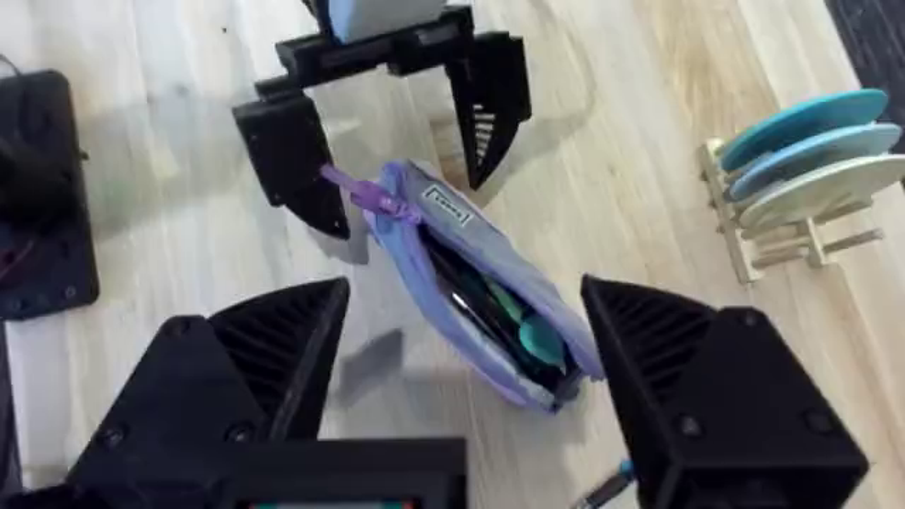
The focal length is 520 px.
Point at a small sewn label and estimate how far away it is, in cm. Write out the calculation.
Position in the image: (431, 195)
Opposite edges: (428, 189), (467, 221)
Span in pixels = sqrt((467 - 428)**2 + (221 - 189)**2) = 50 px
True span ~ 3.7 cm
Depth = focal length * true span / span in pixels = 520 * 3.7 / 50 = 38.5 cm
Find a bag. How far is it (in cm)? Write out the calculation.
Position in the image: (431, 231)
Opposite edges: (378, 184), (576, 393)
Span in pixels = sqrt((576 - 378)**2 + (393 - 184)**2) = 288 px
True span ~ 21.6 cm
Depth = focal length * true span / span in pixels = 520 * 21.6 / 288 = 39.0 cm
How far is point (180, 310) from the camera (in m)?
0.412
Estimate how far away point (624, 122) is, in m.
0.467
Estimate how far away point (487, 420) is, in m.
0.410
